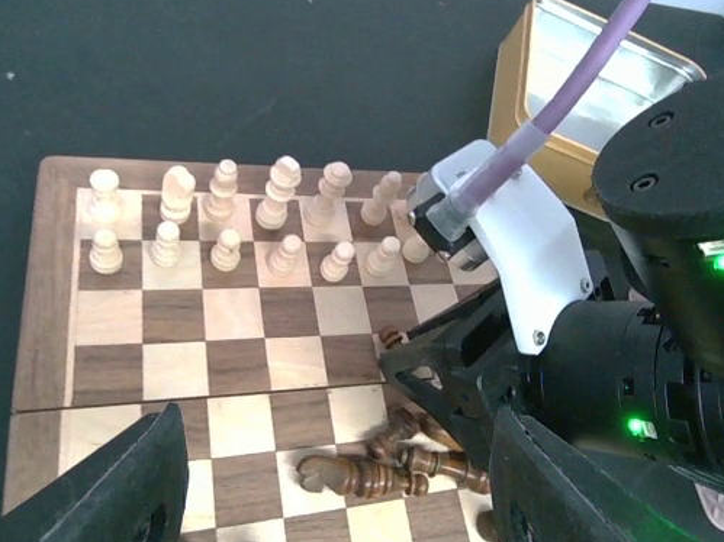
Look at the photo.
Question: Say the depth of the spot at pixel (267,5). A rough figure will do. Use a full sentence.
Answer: From where the picture was taken, the spot at pixel (267,5) is about 0.46 meters away.

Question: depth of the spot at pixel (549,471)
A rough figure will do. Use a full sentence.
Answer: In this image, the depth of the spot at pixel (549,471) is roughly 0.07 meters.

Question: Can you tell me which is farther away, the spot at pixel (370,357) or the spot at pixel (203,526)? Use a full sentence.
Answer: Between the spot at pixel (203,526) and the spot at pixel (370,357), the one that lies farther from the camera is the spot at pixel (370,357).

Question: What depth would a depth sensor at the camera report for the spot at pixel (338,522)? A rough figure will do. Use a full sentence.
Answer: Seen from the camera, the spot at pixel (338,522) lies at a depth of 0.27 meters.

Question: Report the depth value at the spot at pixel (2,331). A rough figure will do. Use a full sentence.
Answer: The camera is separated from the spot at pixel (2,331) by 0.28 meters.

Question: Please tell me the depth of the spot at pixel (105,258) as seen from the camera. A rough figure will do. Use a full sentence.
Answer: The spot at pixel (105,258) has a depth from the camera of 0.28 meters.

